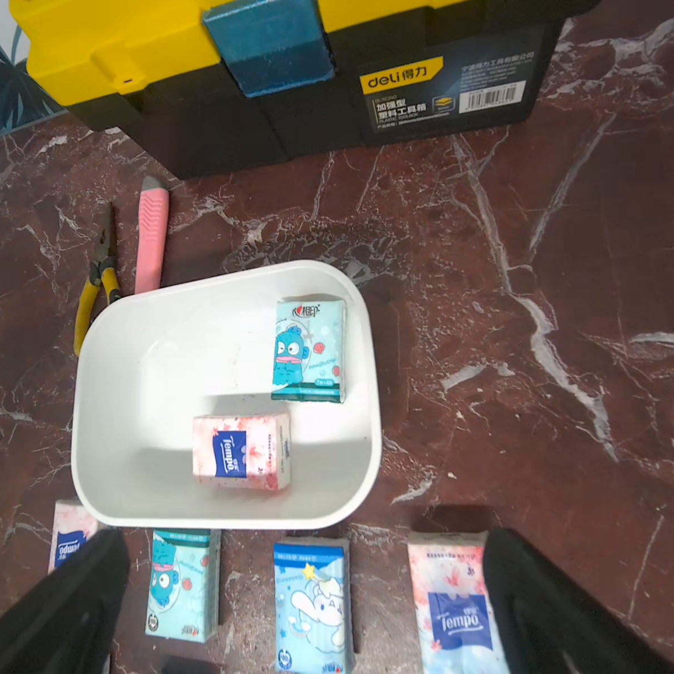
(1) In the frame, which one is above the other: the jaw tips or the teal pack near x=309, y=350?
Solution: The teal pack near x=309, y=350
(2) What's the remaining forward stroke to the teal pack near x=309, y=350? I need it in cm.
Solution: Around 18.9 cm
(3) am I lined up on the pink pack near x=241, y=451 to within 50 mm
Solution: No
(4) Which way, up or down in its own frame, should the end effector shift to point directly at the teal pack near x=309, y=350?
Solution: Down
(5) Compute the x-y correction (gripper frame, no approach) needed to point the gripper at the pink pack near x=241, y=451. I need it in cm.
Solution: Left by 4.9 cm, down by 11.8 cm
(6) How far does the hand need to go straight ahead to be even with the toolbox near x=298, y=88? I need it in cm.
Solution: Around 25.3 cm
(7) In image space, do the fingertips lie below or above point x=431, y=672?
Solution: Above
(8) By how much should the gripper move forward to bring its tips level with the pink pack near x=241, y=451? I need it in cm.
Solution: Around 15.9 cm
